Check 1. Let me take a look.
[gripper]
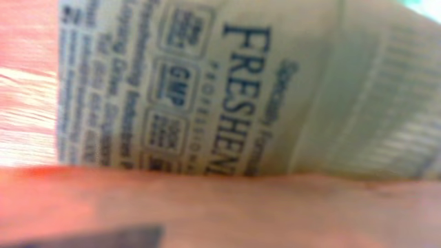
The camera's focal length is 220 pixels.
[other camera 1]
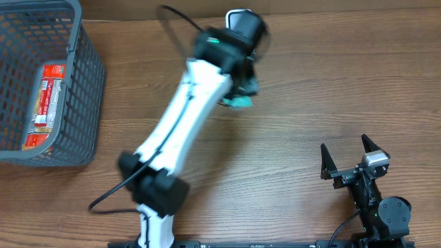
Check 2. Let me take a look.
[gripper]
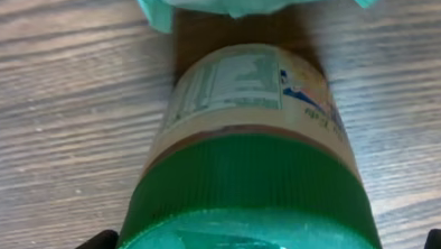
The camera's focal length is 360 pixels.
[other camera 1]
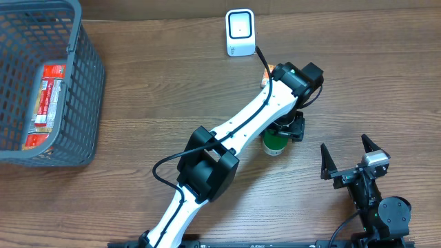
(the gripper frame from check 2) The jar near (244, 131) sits 0.086 meters from the camera.
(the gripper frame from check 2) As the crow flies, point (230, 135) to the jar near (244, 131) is 0.003 meters.
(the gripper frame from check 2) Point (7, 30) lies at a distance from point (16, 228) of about 0.115 meters.
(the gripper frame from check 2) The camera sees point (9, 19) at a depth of 0.142 meters.
